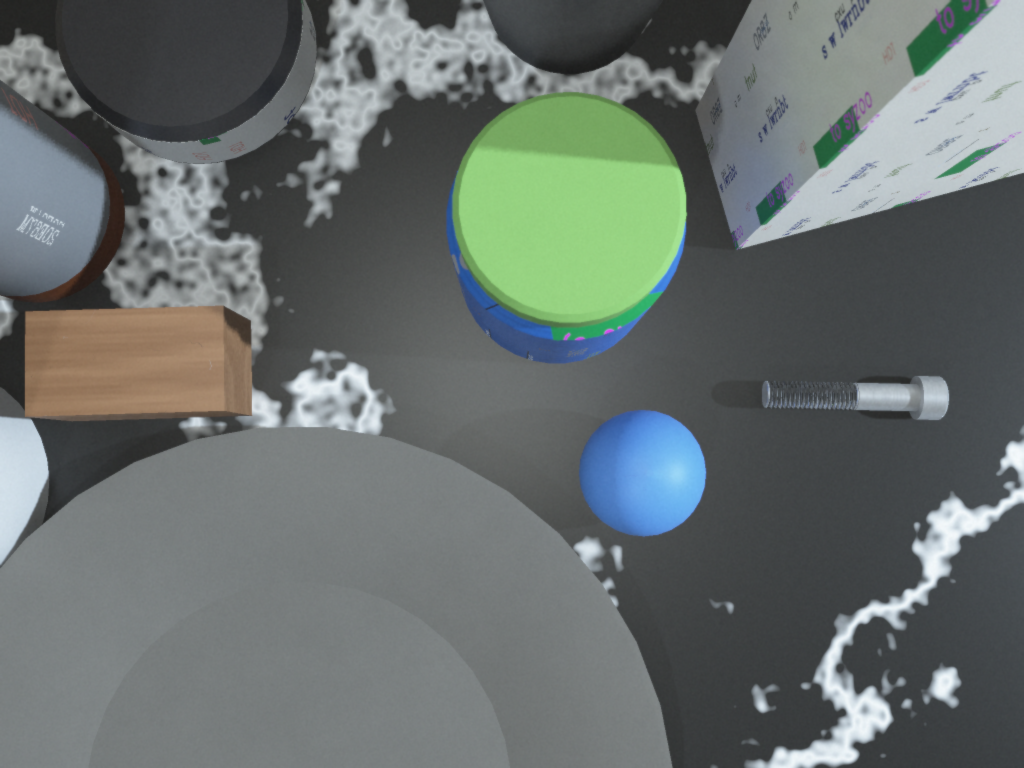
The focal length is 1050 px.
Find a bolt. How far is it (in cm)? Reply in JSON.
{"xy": [863, 396], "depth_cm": 37.0}
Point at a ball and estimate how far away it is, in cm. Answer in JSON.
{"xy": [642, 473], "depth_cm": 33.8}
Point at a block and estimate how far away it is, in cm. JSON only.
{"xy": [137, 363], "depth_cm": 34.7}
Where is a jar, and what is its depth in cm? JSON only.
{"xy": [565, 225], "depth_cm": 28.9}
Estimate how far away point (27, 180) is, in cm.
31.2
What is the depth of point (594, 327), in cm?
30.5
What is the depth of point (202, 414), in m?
0.364
